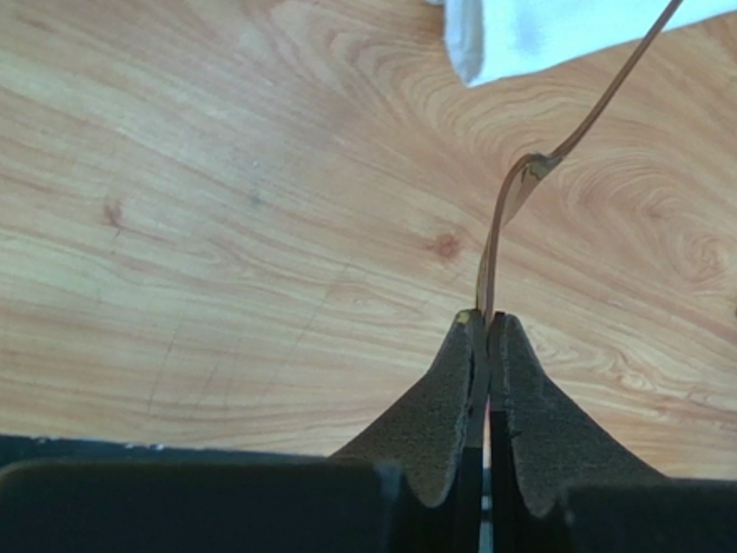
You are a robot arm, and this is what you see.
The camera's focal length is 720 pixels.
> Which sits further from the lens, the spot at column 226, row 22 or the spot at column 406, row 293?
spot at column 406, row 293
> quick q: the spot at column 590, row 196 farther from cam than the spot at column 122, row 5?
Yes
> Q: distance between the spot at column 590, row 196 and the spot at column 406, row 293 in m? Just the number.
0.101
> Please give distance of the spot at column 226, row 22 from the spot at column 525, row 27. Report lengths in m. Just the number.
0.095
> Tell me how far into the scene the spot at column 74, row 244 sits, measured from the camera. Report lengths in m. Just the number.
0.242
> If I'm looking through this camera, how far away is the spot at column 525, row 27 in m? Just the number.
0.232
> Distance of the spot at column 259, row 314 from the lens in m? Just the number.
0.287
